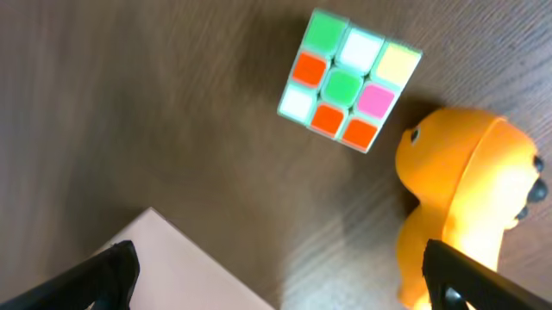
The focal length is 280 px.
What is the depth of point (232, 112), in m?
0.230
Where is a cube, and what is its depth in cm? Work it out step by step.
Location: (330, 115)
Opposite edges: (314, 112), (342, 125)
Span in the image = sqrt((342 - 314)^2 + (125 - 112)^2) = 31 px
Actual span: about 1.7 cm
Depth = focal length * actual span / span in the image = 280 * 1.7 / 31 = 15.4 cm
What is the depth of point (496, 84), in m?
0.174
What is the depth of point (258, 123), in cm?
22.8
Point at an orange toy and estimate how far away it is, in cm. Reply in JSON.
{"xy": [470, 164], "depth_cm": 13.9}
